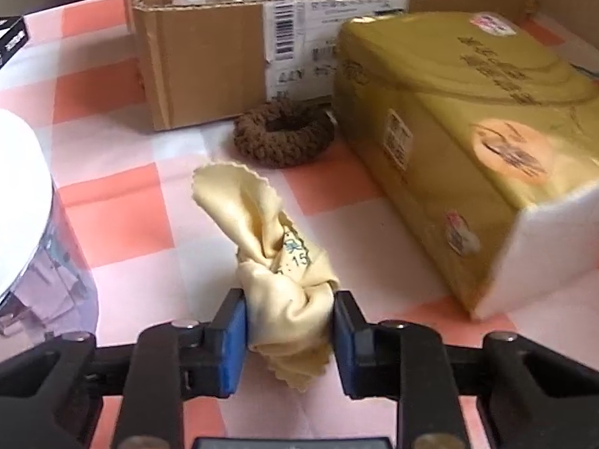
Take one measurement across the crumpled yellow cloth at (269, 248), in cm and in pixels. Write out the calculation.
Real size ≈ 7.1 cm
Edge pixels: (236, 162), (318, 376)
Size in pixels = √((318 - 236)² + (376 - 162)²) = 229 px
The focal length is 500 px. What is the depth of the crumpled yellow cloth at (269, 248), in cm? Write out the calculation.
Depth = focal length · real size / size in pixels = 500 · 7.1 / 229 = 15.5 cm
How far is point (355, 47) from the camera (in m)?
0.22
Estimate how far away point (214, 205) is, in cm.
15.6
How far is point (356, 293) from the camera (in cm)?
18.6
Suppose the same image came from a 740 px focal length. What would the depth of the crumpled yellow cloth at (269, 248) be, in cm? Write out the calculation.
Depth = focal length · real size / size in pixels = 740 · 7.1 / 229 = 22.9 cm
